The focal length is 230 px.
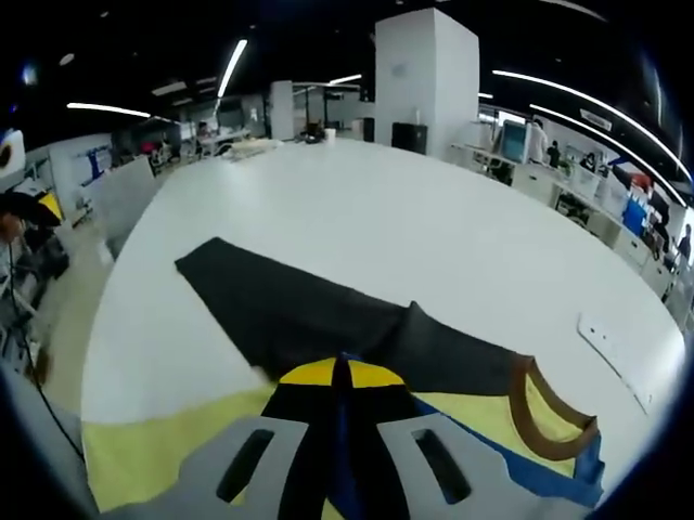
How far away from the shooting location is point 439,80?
1.760 meters

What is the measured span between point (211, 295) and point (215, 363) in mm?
92

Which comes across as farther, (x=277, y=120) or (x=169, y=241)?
(x=277, y=120)

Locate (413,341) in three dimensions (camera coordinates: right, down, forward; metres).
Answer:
(0.061, 0.070, 0.184)

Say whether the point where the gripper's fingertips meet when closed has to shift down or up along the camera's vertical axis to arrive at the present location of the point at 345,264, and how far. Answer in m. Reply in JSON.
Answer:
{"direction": "up", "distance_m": 0.051}

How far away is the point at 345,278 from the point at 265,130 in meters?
7.307

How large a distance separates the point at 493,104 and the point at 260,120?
6.852 meters

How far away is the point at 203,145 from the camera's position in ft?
13.625

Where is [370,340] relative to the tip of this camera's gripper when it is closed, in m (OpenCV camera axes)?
(0.012, 0.013, 0.061)

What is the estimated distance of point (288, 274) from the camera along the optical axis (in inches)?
10.44

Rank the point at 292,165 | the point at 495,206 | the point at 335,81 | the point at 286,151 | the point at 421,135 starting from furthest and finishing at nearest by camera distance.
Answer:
the point at 335,81
the point at 421,135
the point at 286,151
the point at 292,165
the point at 495,206

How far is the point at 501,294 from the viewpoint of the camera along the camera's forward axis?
23.5 centimetres

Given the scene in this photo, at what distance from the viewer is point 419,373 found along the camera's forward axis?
0.161 m

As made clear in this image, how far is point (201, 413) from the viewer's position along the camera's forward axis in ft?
0.406

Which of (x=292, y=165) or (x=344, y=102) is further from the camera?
(x=344, y=102)

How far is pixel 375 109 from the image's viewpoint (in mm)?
2646

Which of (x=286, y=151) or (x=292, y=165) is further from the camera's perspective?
(x=286, y=151)

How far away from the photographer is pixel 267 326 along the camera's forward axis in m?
0.202

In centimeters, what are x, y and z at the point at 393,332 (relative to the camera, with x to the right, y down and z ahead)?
(4.5, 6.3, 19.4)

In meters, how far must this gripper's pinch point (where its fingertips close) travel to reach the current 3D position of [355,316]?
0.084

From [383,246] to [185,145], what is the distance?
730.4 centimetres

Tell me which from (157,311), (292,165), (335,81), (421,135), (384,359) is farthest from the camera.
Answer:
(335,81)

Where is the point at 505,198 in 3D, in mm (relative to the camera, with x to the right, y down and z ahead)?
(484, -186, 538)

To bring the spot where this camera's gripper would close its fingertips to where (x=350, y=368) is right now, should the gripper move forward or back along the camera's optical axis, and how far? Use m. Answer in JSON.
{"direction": "back", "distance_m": 0.030}

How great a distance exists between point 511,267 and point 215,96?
7508mm

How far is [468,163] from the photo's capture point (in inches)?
101.47

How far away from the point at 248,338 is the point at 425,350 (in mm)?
157
